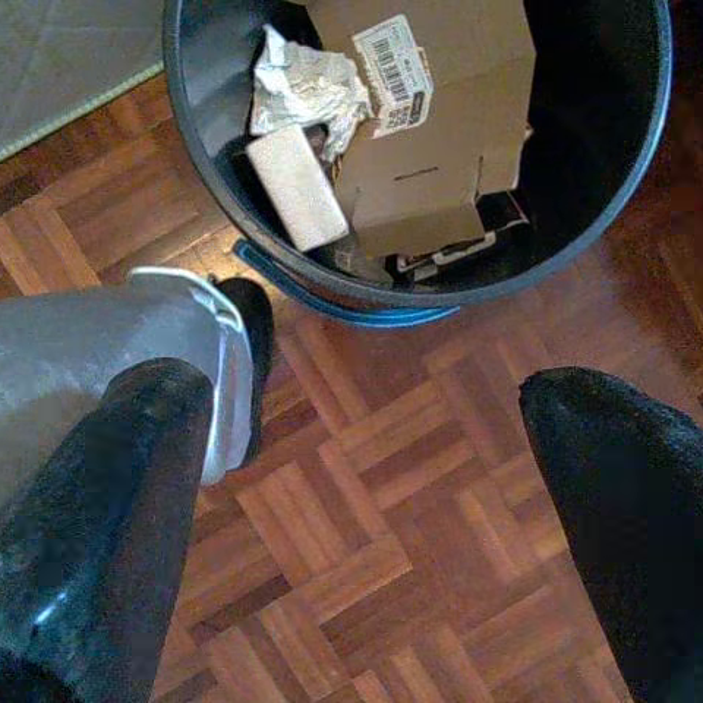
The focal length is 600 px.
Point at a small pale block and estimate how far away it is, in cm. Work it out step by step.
Pixel: (296, 186)
Edge pixels: (271, 134), (325, 243)
Size in pixels = √((325 - 271)² + (243 - 134)²) = 122 px
Real size ≈ 8.0 cm
Depth = focal length × real size / size in pixels = 600 × 8.0 / 122 = 39.3 cm
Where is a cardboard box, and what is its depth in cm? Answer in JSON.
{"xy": [431, 132], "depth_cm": 44.0}
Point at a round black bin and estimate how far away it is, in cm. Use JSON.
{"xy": [629, 175], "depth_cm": 33.8}
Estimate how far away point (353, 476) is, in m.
0.65
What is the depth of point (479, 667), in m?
0.68
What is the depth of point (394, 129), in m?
0.46
